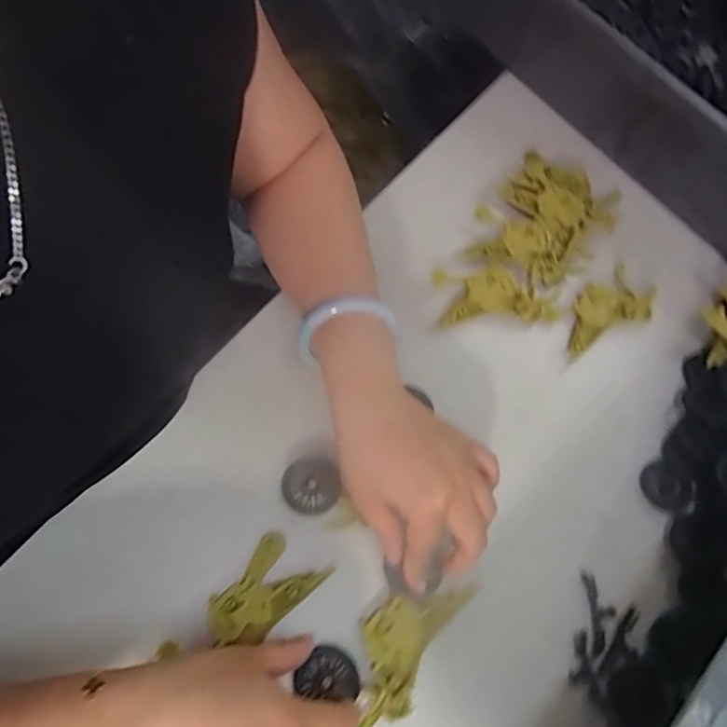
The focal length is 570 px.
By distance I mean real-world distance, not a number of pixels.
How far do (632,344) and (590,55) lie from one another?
235 mm

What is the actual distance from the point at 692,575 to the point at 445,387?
209 millimetres

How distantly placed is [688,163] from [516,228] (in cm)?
14.1

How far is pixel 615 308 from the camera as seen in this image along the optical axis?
1.501 feet

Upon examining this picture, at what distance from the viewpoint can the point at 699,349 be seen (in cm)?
46.2

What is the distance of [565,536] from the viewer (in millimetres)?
397

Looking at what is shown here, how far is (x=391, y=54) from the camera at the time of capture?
0.784 metres

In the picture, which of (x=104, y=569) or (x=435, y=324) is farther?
(x=435, y=324)

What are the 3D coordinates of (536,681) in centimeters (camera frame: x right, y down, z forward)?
(10.9, 20.1, 36.3)

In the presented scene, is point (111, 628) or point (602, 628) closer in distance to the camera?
point (111, 628)

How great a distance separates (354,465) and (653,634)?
229 millimetres

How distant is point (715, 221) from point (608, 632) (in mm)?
342

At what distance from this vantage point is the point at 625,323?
45.3 cm

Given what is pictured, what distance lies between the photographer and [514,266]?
1.485ft

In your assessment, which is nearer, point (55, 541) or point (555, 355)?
point (55, 541)

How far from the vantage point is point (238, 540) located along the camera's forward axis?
36.2 centimetres

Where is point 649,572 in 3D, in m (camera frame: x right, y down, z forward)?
(0.194, 0.142, 0.390)

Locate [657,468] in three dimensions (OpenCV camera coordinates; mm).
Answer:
(214, 76, 419)

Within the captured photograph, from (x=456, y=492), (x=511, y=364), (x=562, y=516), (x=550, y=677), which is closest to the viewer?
(x=456, y=492)

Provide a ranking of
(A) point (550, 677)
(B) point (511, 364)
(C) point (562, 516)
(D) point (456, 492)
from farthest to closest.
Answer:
(B) point (511, 364)
(C) point (562, 516)
(A) point (550, 677)
(D) point (456, 492)

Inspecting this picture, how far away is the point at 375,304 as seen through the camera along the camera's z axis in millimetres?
364

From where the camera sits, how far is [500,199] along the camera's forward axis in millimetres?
490

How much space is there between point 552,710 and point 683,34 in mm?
624
